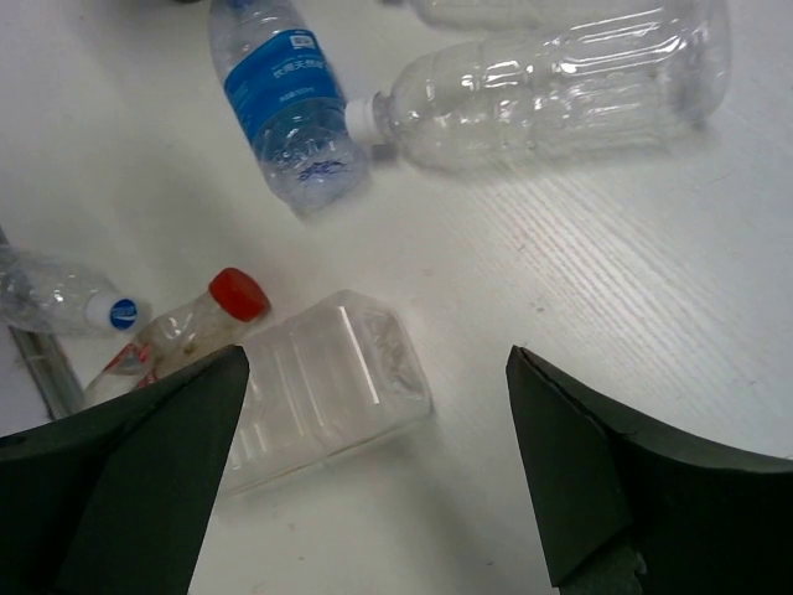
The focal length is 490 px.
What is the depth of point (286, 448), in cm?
26.3
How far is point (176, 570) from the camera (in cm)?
10.4
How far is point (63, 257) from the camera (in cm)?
45.4
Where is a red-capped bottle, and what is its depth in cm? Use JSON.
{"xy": [186, 330], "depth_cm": 34.8}
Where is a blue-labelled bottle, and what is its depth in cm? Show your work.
Pixel: (285, 101)
Opposite edges: (237, 118), (334, 73)
Span in the image = sqrt((334 - 237)**2 + (118 - 73)**2) = 107 px
True span ~ 7.4 cm
Distance from the camera = focal length * true span / span in the image = 490 * 7.4 / 107 = 33.9 cm
